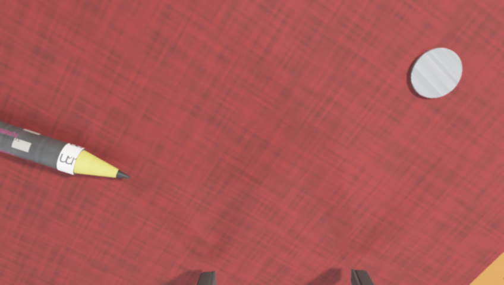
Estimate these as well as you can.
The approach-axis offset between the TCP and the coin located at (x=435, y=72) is 0.5 cm.
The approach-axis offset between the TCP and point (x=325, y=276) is 1.0 cm.
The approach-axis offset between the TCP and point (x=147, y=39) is 0.5 cm.
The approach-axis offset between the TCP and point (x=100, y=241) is 0.8 cm.
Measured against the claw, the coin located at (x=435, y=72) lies right.
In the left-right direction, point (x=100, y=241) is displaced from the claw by 9.5 cm left.
